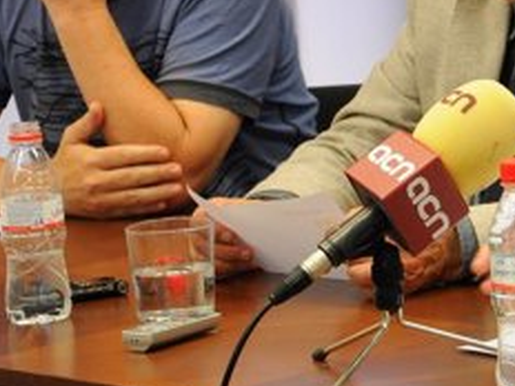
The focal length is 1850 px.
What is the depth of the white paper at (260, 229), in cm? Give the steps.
Endpoints: (196, 211), (345, 212)
Real size ≈ 17.4 cm
Size in the image = √((345 - 196)² + (212 - 211)²) = 149 px
Distance = focal length · real size / size in the image = 1850 · 17.4 / 149 = 216.0 cm
